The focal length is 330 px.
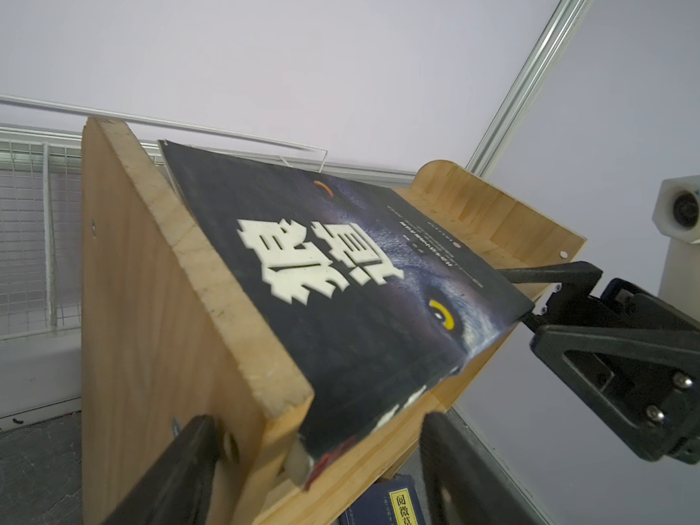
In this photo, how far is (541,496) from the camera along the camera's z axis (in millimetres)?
731

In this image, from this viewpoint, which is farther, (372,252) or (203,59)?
(203,59)

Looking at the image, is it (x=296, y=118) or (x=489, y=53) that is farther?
(x=489, y=53)

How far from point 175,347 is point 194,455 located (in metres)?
0.044

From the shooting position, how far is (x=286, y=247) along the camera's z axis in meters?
0.157

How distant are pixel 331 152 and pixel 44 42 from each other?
0.356 m

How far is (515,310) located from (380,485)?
0.464 metres

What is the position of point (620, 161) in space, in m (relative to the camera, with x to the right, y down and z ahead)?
(0.459, -0.165, 0.626)

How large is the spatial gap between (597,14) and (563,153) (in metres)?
0.222

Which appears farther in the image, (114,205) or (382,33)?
(382,33)

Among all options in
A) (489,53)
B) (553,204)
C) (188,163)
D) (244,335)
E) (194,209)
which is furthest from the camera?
(553,204)

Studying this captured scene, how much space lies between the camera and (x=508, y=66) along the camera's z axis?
65.7cm

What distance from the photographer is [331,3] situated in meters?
0.385

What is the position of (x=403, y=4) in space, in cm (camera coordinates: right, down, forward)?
(6.9, -32.5, 44.5)

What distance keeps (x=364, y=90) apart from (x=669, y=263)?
15.42 inches

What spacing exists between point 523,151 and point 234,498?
0.781 metres

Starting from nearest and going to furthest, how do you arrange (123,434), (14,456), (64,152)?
(123,434), (64,152), (14,456)

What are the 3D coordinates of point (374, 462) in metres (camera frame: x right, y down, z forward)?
(0.024, 0.203, 0.385)

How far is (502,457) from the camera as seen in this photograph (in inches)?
30.56

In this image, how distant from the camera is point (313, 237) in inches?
6.90

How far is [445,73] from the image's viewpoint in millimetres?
570

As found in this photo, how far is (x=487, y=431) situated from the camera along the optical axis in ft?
2.601

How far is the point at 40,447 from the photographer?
0.426m
